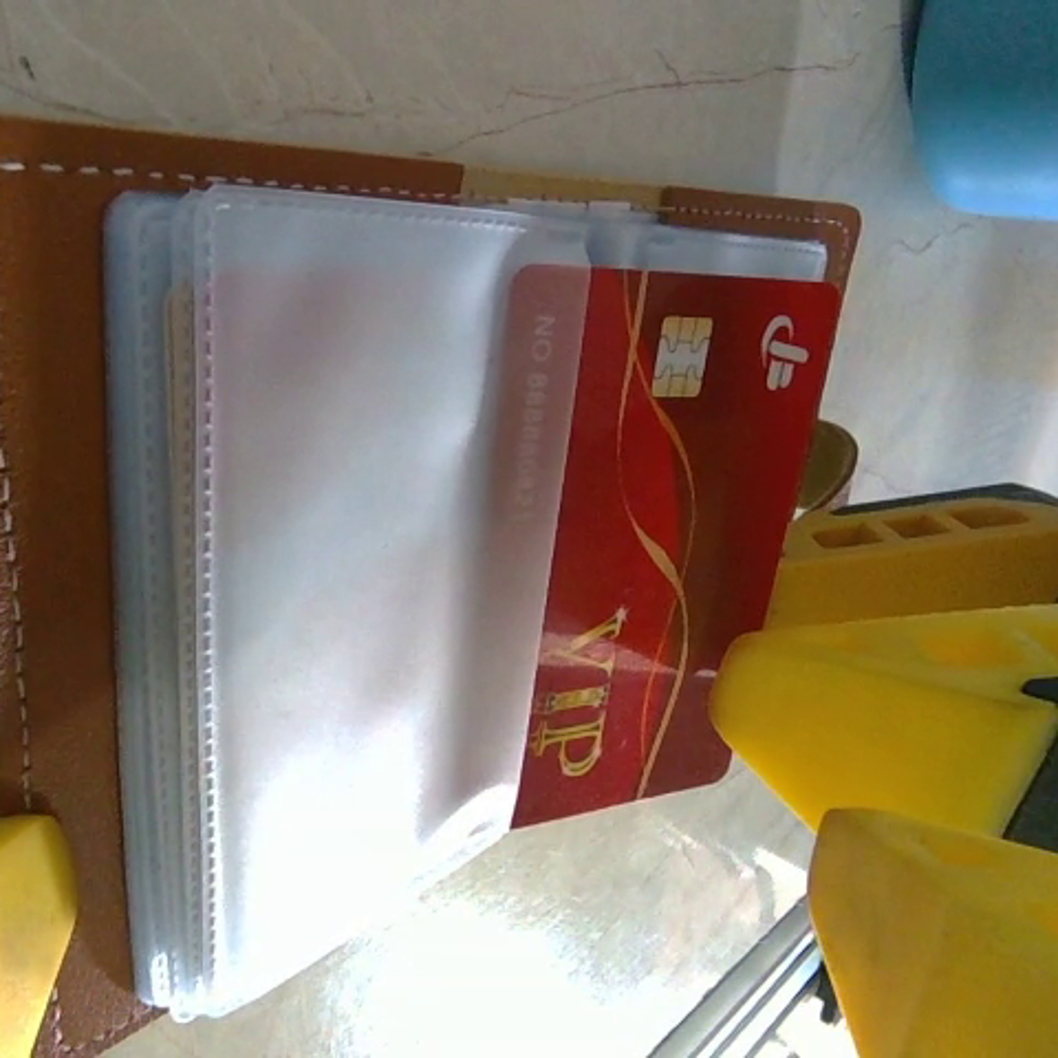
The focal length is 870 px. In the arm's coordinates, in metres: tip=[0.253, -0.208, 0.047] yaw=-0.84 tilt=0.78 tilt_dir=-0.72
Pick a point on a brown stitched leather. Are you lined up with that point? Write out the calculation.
Brown stitched leather: pixel (45, 552)
Where the gripper would land if it went straight down: (325, 781)
Gap right in the image ≈ -0.026 m
Gap up in the image ≈ 0.035 m
Image right, in the arm's axes = (cos(yaw), sin(yaw)) = (cos(-0.84), sin(-0.84)) = (0.667, -0.745)
Image up, in the arm's axes = (-sin(yaw), cos(yaw)) = (0.745, 0.667)
Move = gap right × image right + gap up × image up = -0.026 × (0.667, -0.745) + 0.035 × (0.745, 0.667) = (0.009, 0.043) m
Goal = tip + move = (0.253, -0.208) + (0.009, 0.043) = (0.262, -0.165) m
Length of the move = √(0.009² + 0.043²) = 0.044 m
Lined up (within 0.02 m)? 0.044 ≥ 0.02, so no
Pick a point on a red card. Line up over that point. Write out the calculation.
Red card: pixel (673, 552)
Where the gripper would land if it went straight down: (325, 781)
Gap right in the image ≈ 0.055 m
Gap up in the image ≈ 0.018 m
Image right, in the arm's axes = (cos(yaw), sin(yaw)) = (cos(-0.84), sin(-0.84)) = (0.667, -0.745)
Image up, in the arm's axes = (-sin(yaw), cos(yaw)) = (0.745, 0.667)
Move = gap right × image right + gap up × image up = 0.055 × (0.667, -0.745) + 0.018 × (0.745, 0.667) = (0.050, -0.029) m
Goal = tip + move = (0.253, -0.208) + (0.050, -0.029) = (0.303, -0.237) m
Length of the move = √(0.050² + (-0.029)²) = 0.058 m
Already lined up (within 0.02 m)? 0.058 ≥ 0.02, so no
